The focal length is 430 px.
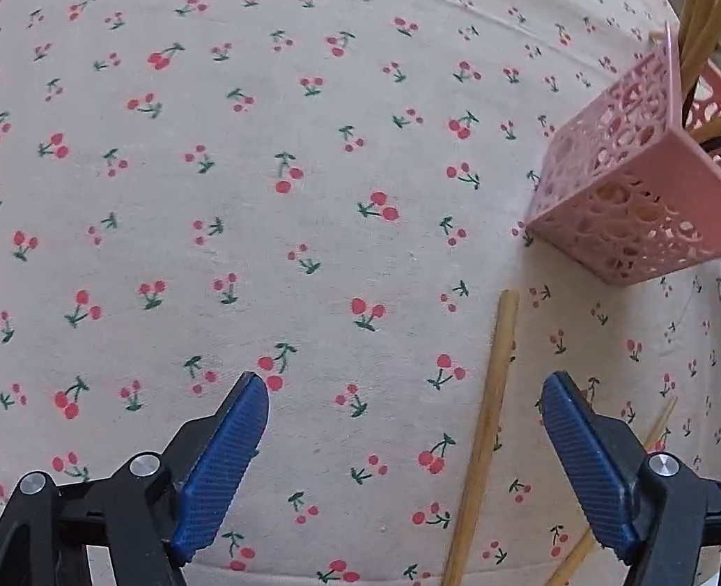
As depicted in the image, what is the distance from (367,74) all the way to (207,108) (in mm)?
78

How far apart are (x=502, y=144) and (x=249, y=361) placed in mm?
158

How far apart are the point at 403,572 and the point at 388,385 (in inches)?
3.33

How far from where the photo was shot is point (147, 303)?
15.2 cm

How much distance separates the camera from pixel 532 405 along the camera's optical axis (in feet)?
0.60

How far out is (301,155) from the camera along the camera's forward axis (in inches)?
6.90

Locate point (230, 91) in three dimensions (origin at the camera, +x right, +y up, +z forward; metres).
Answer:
(-0.060, 0.088, 0.172)

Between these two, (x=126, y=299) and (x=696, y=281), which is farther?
(x=696, y=281)

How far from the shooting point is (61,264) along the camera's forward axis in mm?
144

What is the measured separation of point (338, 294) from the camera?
17.0cm

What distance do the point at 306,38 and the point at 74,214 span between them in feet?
0.44

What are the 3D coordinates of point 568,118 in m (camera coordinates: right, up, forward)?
(0.121, 0.103, 0.217)

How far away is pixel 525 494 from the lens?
0.573 feet

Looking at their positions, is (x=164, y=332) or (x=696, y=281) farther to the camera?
(x=696, y=281)

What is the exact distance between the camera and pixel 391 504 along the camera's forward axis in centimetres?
16.1

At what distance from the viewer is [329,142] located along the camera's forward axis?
0.18 m

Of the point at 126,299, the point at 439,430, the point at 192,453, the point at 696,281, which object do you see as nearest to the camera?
the point at 192,453

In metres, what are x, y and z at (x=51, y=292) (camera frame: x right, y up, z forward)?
(-0.127, -0.002, 0.142)

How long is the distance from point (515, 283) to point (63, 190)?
0.21 m

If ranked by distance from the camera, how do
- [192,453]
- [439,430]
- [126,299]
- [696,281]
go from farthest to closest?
1. [696,281]
2. [439,430]
3. [126,299]
4. [192,453]

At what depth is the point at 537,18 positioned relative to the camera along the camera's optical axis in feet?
0.74

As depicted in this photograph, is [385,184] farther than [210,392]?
Yes

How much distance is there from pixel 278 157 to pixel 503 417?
148 millimetres
